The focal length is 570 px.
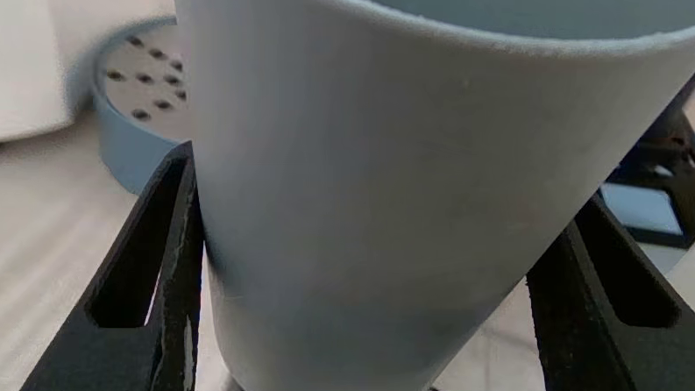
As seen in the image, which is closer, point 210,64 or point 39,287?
point 210,64

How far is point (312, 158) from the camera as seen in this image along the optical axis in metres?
0.071

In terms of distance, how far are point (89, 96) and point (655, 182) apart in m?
0.450

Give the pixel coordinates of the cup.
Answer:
(408, 146)

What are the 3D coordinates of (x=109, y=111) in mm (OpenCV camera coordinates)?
(-126, -45, 294)

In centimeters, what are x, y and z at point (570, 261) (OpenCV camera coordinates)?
(3.6, 1.1, 9.7)

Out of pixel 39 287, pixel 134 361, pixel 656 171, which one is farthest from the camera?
pixel 656 171

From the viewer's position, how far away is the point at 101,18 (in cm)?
30.6

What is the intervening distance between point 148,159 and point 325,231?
0.236m

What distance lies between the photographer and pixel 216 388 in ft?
0.836

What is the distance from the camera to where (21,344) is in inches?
9.82

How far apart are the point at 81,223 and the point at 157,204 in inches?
8.81

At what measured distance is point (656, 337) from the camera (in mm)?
85

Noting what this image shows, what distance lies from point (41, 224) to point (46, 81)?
0.077 metres

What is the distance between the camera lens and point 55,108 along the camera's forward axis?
308 mm

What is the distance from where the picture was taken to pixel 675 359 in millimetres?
82

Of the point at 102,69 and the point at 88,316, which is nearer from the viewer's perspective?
the point at 88,316

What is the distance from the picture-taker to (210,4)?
6.4 cm
